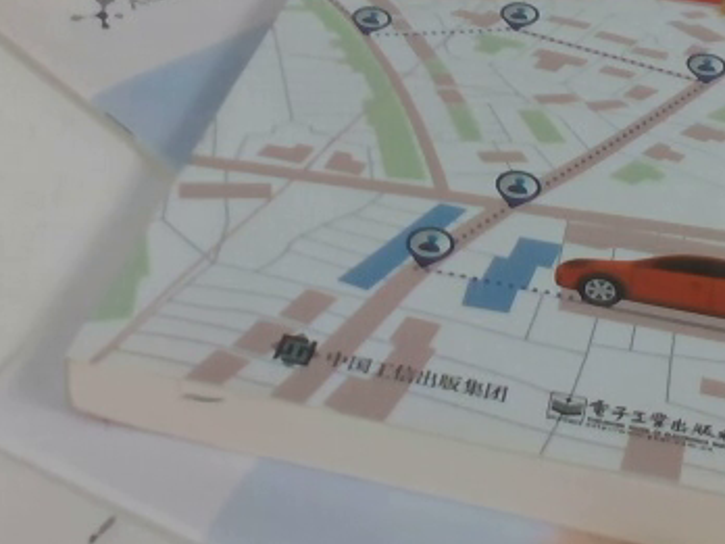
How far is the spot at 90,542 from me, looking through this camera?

Roughly 26 cm.

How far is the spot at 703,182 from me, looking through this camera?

Roughly 31 cm.

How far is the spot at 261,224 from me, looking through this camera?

Roughly 31 cm.

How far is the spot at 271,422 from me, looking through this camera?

Roughly 27 cm.

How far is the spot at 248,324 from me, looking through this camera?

Roughly 28 cm.

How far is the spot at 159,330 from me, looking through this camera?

Roughly 28 cm.

